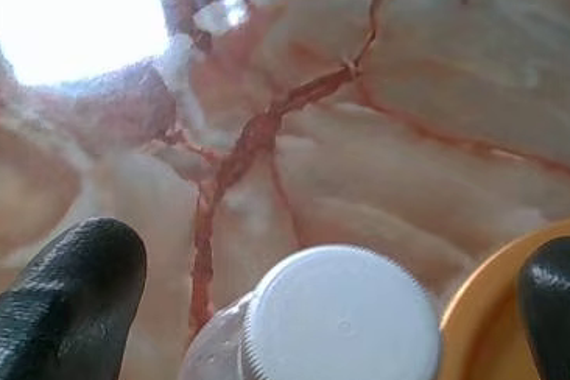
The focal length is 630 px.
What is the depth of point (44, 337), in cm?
6.8
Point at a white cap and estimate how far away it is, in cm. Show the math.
Pixel: (341, 337)
Opposite edges: (243, 350), (439, 350)
Apparent size = 439 - 243 = 196 px
Actual size ≈ 2.6 cm
Depth = focal length × actual size / apparent size = 630 × 2.6 / 196 = 8.4 cm
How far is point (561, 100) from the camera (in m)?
0.268
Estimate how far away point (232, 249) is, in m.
0.236
